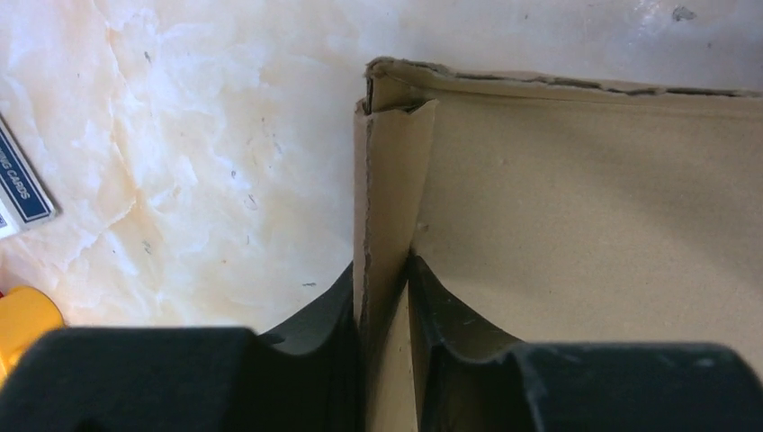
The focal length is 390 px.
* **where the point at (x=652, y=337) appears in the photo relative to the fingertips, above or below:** below
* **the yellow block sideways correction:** 19.2 cm to the left
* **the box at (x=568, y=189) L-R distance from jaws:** 6.1 cm to the right
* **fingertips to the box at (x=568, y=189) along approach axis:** 1.0 cm
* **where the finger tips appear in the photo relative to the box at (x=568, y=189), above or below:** below
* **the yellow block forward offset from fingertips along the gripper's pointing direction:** 1.0 cm
